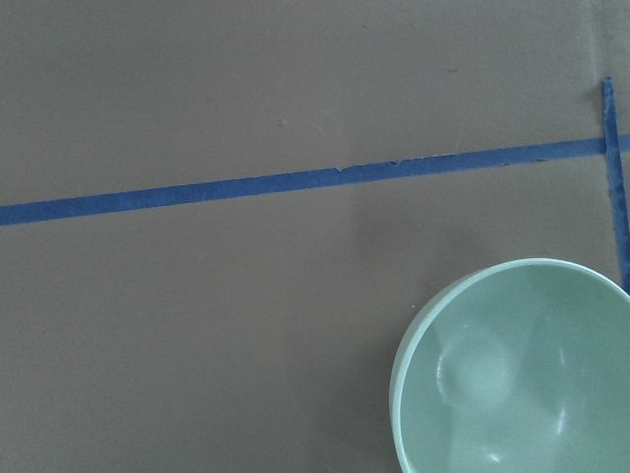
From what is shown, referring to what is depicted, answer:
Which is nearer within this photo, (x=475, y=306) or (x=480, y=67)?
(x=475, y=306)

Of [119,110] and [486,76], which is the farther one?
[486,76]

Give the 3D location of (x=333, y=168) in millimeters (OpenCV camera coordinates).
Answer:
(10, -38, 249)

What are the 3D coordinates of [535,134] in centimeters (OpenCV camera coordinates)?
(12.6, -6.0, 26.2)

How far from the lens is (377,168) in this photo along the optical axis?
9.91 inches

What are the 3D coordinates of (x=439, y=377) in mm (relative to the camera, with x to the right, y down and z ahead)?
(65, 73, 240)

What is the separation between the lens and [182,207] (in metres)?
0.240

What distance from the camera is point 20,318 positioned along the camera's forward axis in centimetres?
23.1

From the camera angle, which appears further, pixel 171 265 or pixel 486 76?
pixel 486 76

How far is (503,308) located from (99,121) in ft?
0.754

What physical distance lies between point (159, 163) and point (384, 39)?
139 mm

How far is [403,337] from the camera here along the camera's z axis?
0.252 metres

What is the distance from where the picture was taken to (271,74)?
0.246 m

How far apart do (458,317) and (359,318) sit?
0.052m

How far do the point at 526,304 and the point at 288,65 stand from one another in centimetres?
17.6

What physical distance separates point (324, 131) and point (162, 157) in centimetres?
8.6

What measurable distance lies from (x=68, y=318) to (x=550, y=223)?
0.267 meters

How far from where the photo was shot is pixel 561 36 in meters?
0.264

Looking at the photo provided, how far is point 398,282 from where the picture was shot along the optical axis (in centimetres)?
25.3

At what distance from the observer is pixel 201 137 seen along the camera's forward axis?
0.791 ft

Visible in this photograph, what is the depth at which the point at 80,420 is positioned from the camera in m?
0.234
